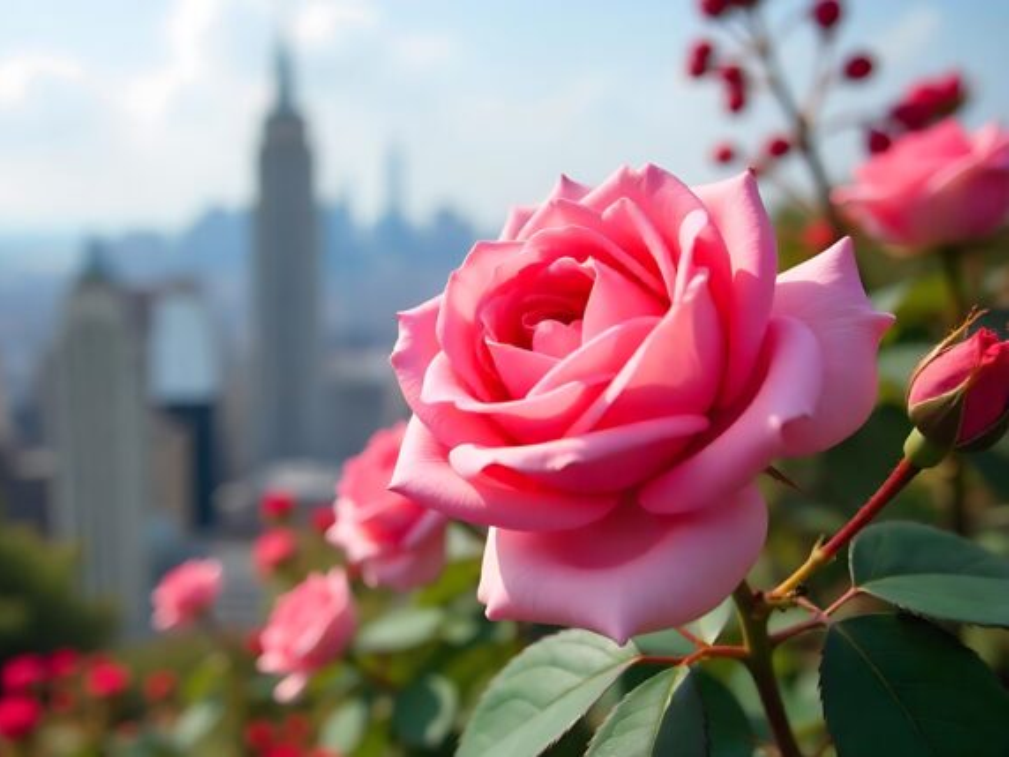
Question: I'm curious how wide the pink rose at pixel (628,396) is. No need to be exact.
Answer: The pink rose at pixel (628,396): about 0.10 m.

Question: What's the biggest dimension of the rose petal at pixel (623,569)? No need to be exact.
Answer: 0.06 m.

